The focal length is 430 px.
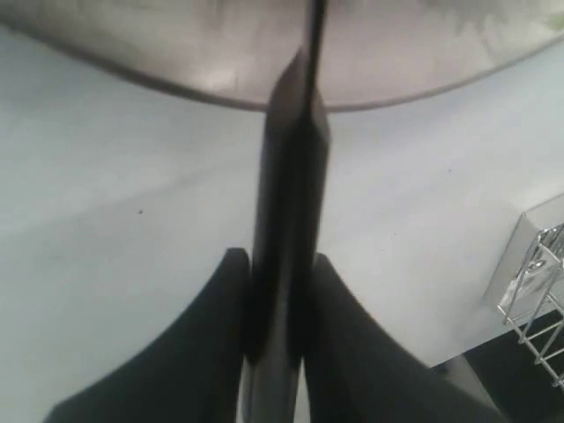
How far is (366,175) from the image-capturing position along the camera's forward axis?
0.576ft

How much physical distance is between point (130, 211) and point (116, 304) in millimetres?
48

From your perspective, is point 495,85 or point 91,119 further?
point 495,85

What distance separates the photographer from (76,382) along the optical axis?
0.626 ft

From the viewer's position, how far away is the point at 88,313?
0.532ft

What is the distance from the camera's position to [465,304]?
350 millimetres

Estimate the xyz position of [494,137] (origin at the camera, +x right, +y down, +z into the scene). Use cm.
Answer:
(9.7, -2.5, 19.8)

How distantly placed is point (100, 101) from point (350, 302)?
78 mm

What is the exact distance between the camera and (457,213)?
0.23 m

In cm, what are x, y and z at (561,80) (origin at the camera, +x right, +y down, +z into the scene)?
(12.1, -4.8, 18.9)

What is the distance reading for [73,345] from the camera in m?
0.17

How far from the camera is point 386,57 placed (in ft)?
0.44

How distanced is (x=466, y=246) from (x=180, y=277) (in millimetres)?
183

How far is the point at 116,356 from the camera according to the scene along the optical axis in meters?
0.19

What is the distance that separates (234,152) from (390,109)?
2.36 inches

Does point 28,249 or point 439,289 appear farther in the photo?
point 439,289

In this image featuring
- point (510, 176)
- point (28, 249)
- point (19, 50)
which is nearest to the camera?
point (19, 50)

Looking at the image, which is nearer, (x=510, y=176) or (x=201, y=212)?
(x=201, y=212)

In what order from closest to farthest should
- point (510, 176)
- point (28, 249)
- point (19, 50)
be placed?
point (19, 50) < point (28, 249) < point (510, 176)

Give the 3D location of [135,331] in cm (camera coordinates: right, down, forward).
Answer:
(-6.1, 5.8, 18.4)

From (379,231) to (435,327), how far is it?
191 millimetres

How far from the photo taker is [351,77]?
0.438 feet

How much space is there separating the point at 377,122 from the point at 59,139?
0.10m
